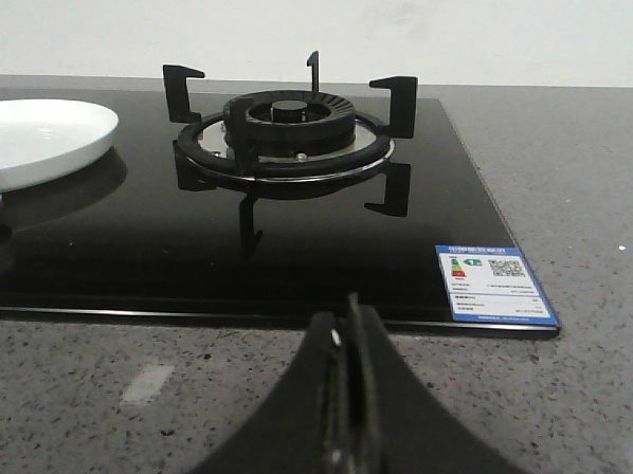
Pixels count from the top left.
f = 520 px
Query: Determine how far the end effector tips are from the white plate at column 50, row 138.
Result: 42 centimetres
